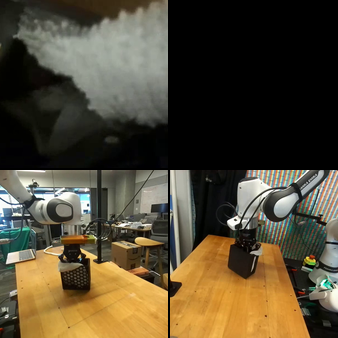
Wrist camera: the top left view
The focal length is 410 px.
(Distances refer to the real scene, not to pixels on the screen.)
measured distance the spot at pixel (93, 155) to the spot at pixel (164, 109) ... 3 centimetres
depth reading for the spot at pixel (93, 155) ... 11 centimetres
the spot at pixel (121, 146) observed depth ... 11 centimetres
